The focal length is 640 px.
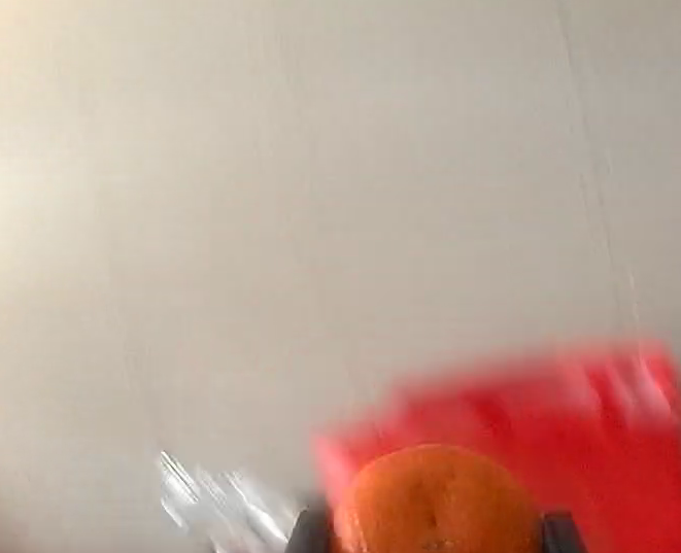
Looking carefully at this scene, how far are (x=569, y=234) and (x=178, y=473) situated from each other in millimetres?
691

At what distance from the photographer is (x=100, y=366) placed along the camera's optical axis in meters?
1.111

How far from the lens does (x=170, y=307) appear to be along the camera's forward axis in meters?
1.032

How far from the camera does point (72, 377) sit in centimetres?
114.4

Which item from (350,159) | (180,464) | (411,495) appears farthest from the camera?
(180,464)

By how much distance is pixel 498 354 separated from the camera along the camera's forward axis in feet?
2.770

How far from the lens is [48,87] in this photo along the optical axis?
42.78 inches

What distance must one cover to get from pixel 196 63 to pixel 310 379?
0.531 meters

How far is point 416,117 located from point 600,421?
23.03 inches

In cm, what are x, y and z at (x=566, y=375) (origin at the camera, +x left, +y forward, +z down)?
(-19.5, 52.3, 8.4)

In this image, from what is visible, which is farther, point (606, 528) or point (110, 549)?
point (110, 549)

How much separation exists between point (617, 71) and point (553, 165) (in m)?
0.155

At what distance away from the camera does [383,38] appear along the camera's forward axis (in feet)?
2.793

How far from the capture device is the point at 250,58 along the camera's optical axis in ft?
3.041

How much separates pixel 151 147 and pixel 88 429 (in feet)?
1.804

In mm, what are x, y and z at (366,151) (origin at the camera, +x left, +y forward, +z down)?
(-33, 878, -174)

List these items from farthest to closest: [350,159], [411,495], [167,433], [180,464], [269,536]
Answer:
[167,433]
[180,464]
[350,159]
[269,536]
[411,495]

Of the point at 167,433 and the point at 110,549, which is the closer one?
the point at 167,433

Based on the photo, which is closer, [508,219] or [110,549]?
[508,219]

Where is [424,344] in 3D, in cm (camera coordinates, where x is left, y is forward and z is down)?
(-11.8, 88.1, 9.5)

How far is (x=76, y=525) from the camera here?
1.213 meters

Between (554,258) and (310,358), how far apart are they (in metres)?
0.386

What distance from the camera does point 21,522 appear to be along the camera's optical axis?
1.294 meters
